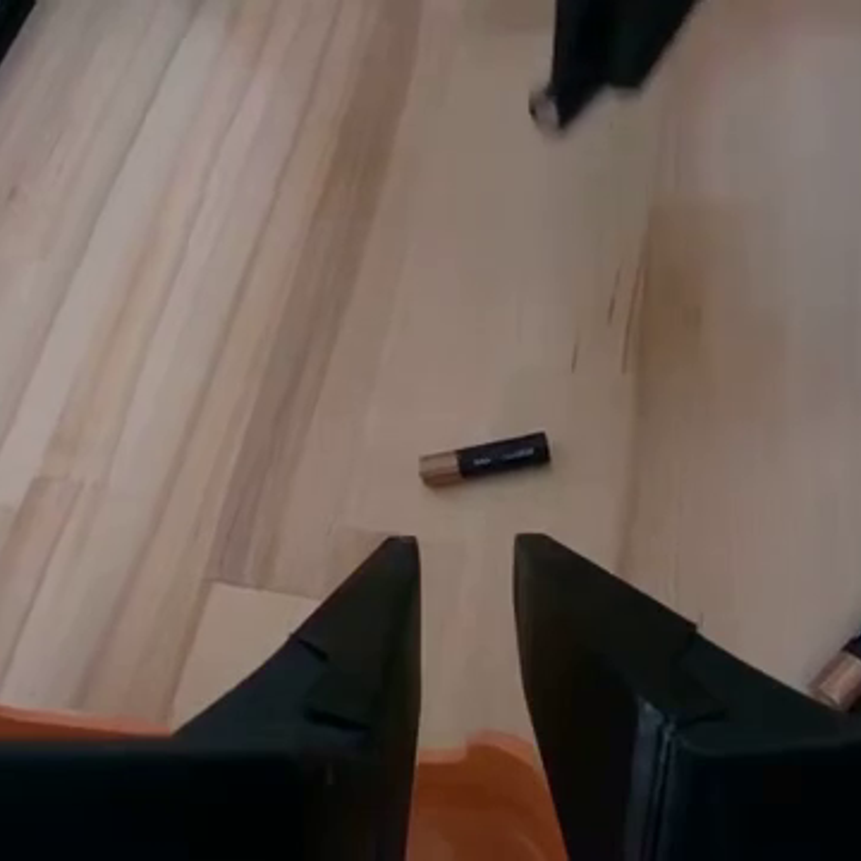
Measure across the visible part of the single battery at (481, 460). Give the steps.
Physical span ~ 4.3 cm
Edge pixels: (419, 474), (548, 447)
Span in the image = sqrt((548 - 419)**2 + (474 - 447)**2) = 132 px
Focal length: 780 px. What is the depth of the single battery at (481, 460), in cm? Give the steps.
Depth = focal length * physical span / span in the image = 780 * 4.3 / 132 = 25.4 cm
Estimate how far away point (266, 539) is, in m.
0.273
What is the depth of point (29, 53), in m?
0.466
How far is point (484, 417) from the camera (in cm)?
26.9
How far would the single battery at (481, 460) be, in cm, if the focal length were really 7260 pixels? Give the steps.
Depth = focal length * physical span / span in the image = 7260 * 4.3 / 132 = 236.5 cm
